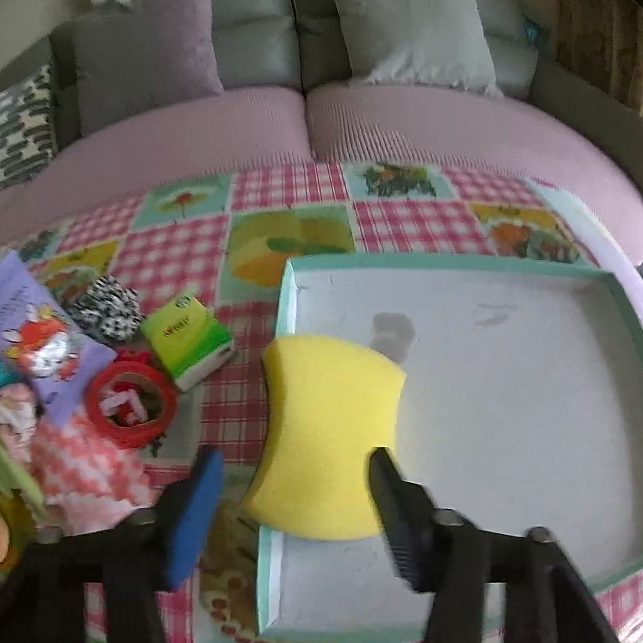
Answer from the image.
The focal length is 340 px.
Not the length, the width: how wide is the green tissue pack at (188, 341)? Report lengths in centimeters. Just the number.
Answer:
4.8
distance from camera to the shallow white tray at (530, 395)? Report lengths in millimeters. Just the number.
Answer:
179
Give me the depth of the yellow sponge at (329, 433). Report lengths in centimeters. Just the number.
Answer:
14.4
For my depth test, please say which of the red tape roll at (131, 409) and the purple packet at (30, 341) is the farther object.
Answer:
red tape roll
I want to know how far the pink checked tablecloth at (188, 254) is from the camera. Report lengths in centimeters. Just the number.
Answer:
28.9
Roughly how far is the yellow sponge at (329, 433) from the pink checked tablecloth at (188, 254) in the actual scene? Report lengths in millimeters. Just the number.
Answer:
227
